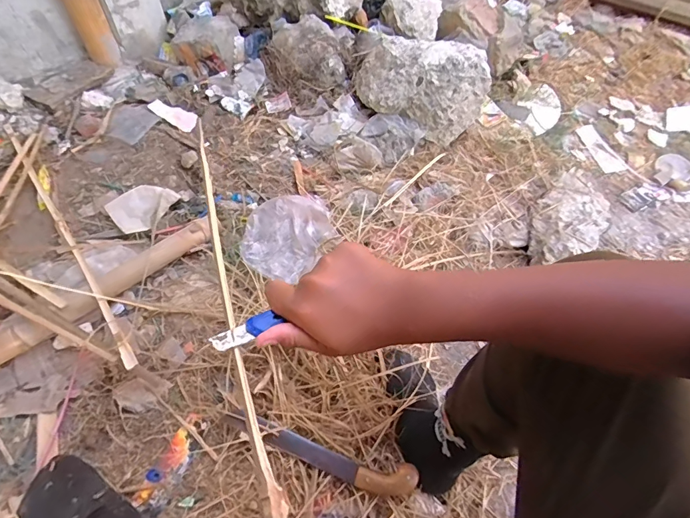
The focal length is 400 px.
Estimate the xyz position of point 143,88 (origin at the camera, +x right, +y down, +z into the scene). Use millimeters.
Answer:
(-578, -489, 1148)

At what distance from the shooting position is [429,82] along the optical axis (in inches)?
39.79

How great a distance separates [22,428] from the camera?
662mm

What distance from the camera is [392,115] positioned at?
3.583ft

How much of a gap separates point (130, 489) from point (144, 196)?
1.945ft

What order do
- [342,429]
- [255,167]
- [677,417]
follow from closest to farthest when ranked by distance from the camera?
[677,417] → [342,429] → [255,167]

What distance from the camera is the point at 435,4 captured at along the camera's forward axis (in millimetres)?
1237

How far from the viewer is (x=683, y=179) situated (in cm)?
108.7

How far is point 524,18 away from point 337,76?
81.1 cm

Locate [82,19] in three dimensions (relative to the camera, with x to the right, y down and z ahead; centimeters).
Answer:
(-70.8, -64.6, 108.1)

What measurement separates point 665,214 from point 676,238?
0.08m

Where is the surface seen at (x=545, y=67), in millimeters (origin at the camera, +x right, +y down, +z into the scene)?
(655, -625, 1307)

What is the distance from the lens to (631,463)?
0.30 metres

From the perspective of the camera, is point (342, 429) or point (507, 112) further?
point (507, 112)

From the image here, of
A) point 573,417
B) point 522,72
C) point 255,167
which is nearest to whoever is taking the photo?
point 573,417

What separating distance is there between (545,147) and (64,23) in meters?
1.37

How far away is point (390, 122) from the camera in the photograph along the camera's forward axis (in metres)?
1.09

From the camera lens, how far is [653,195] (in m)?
1.07

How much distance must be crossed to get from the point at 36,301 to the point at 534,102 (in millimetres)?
1374

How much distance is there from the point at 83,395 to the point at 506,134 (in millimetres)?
1193

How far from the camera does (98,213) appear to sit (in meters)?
0.93

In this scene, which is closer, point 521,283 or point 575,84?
point 521,283

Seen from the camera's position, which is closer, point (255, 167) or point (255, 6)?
point (255, 167)
